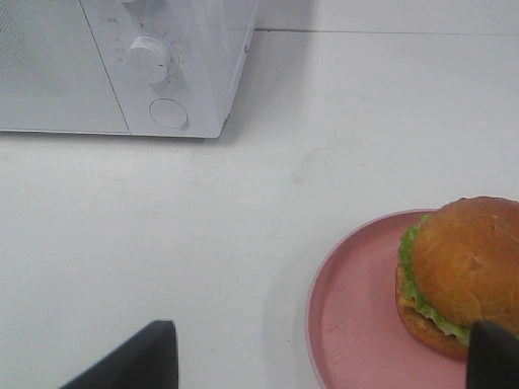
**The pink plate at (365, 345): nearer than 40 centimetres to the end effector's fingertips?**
Yes

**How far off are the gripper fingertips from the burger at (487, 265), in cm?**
Approx. 22 centimetres

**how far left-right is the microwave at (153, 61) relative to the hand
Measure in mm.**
139 millimetres to the left

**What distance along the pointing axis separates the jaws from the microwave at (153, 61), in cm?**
Approx. 36 centimetres

